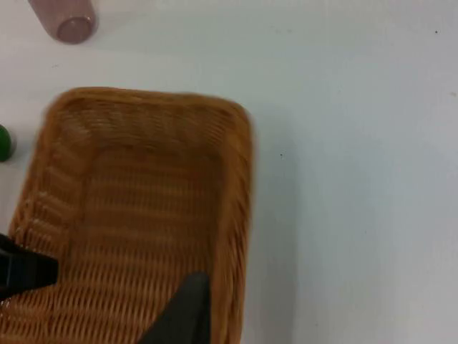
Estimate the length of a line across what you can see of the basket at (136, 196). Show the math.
Actual size ~ 20.0 cm
Edges: (15, 213), (247, 229)
Size in the image = sqrt((247 - 15)**2 + (229 - 213)**2) = 233 px
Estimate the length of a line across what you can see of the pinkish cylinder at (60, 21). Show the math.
Actual size ~ 6.2 cm
Edges: (41, 21), (95, 21)
Size in the image = 95 - 41 = 54 px
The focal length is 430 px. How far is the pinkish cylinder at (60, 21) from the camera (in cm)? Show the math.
Distance from the camera = focal length * actual size / size in the image = 430 * 6.2 / 54 = 49.4 cm
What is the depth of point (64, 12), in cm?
50.2
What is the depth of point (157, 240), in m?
0.422
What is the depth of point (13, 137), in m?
0.485
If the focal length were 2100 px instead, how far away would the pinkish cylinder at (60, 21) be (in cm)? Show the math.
Distance from the camera = focal length * actual size / size in the image = 2100 * 6.2 / 54 = 241.1 cm
